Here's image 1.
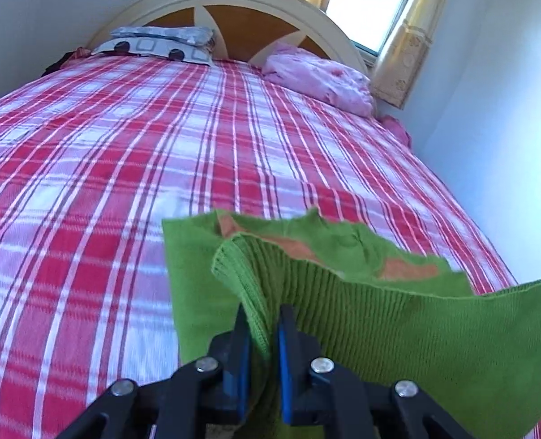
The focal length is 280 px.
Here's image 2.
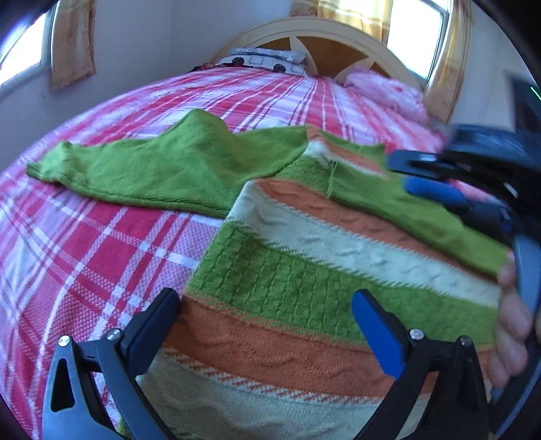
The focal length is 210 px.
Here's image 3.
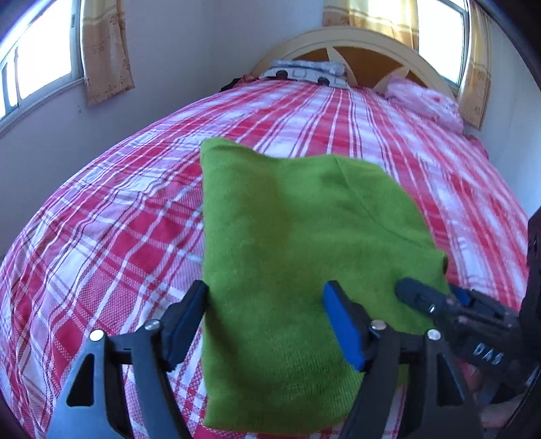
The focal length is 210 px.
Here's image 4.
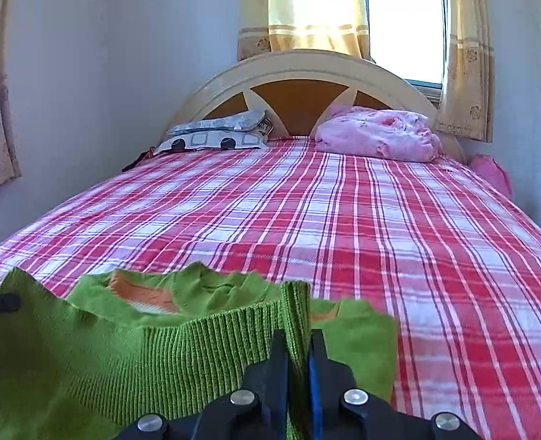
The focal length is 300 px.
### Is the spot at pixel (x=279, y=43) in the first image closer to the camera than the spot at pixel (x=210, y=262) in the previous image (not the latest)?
No

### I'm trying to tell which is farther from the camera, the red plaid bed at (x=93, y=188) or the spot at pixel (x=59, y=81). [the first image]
spot at pixel (x=59, y=81)

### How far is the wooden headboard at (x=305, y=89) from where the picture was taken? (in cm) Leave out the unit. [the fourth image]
156.6

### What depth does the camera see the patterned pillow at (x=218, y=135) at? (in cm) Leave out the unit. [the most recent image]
147.4

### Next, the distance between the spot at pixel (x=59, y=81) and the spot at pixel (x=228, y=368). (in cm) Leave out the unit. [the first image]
89.2

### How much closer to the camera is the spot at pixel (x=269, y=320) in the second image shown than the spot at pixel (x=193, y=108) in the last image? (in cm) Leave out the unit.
166.2

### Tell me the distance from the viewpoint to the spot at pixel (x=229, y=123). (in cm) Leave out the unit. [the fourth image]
147.0

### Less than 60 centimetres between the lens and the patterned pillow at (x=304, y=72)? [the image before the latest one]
No

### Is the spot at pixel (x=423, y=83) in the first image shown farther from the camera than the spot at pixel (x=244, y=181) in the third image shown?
Yes

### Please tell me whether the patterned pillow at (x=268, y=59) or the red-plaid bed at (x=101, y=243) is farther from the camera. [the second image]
patterned pillow

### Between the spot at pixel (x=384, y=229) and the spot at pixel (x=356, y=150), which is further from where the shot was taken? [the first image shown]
spot at pixel (x=356, y=150)

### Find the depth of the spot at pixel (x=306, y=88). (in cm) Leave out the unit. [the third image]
83.4

